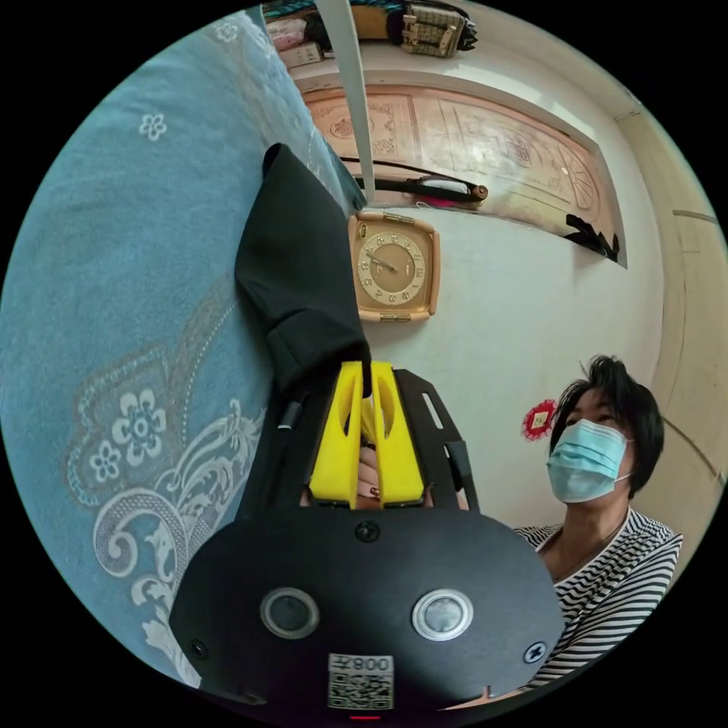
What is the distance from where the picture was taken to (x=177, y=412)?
0.377ft

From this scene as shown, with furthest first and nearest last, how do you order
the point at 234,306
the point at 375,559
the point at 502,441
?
1. the point at 502,441
2. the point at 234,306
3. the point at 375,559

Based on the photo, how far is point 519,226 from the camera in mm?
755

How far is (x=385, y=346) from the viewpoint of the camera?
998 millimetres

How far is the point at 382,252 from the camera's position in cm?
75.7

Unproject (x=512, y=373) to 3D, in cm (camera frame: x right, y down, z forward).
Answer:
(78.1, 2.0, 99.3)

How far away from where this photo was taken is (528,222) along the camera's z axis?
775 mm

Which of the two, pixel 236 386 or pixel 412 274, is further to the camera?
pixel 412 274

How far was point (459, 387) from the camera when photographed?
1038 mm

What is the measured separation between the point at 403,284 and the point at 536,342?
788mm

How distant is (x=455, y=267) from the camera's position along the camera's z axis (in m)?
0.854

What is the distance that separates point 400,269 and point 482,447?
1.114m

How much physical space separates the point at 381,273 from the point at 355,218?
0.231 metres

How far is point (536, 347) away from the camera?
93.5 cm

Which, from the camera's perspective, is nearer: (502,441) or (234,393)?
(234,393)

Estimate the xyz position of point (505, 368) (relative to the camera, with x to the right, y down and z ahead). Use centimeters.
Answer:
(72.9, -0.9, 98.6)

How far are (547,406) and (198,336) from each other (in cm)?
157.1

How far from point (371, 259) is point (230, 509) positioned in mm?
828

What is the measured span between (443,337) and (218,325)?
0.948 meters

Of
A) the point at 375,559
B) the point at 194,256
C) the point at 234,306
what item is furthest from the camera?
the point at 234,306

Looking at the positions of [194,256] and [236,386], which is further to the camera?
[236,386]

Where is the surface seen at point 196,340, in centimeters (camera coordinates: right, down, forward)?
(-13.3, -2.3, 13.5)

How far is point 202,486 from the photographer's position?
131 mm
